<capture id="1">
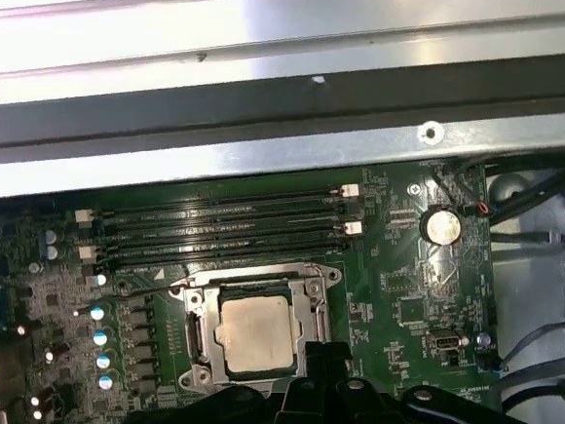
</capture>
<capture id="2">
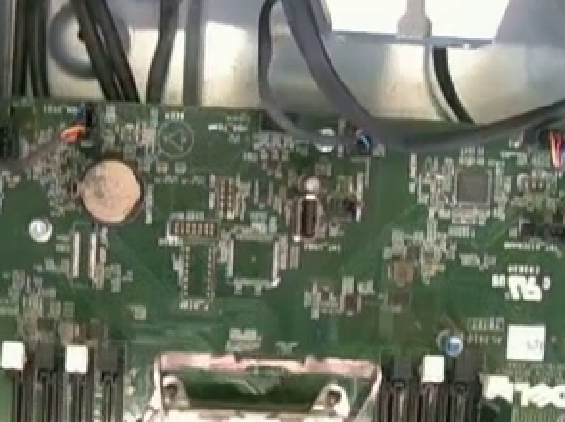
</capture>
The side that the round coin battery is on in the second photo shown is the left.
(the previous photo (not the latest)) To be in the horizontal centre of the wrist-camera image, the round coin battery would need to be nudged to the left.
